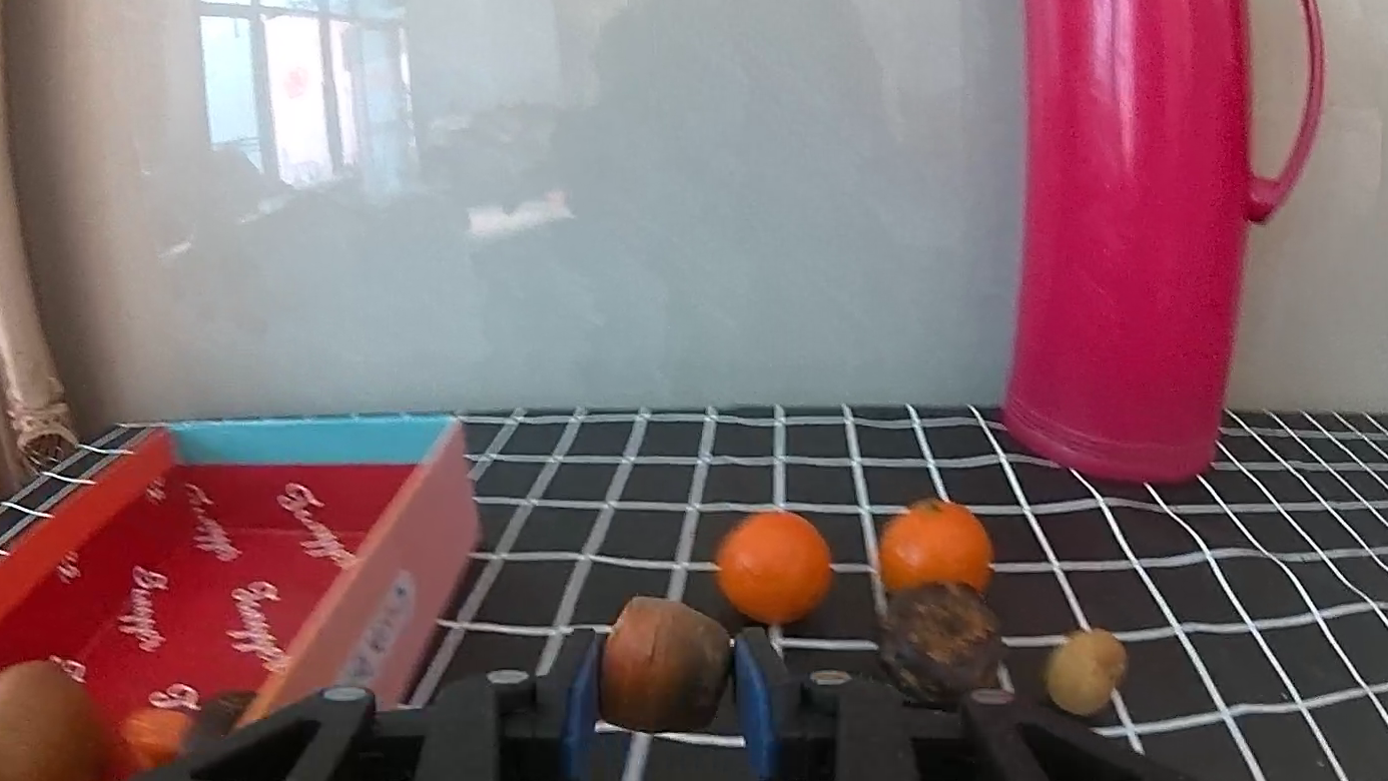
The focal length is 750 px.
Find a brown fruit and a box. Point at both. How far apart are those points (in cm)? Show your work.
Brown fruit: at (666, 655), depth ≈ 11.9 cm
Box: at (182, 565), depth ≈ 30.0 cm
Gap across the image ≈ 23.3 cm
Depth gap = 30.0 − 11.9 = 18.1 cm
Total distance = √(gap across the image² + depth gap²) = √(23.3² + 18.1²) = 29.5 cm
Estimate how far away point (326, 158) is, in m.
0.436
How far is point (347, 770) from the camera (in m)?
0.073
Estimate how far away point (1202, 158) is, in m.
0.262
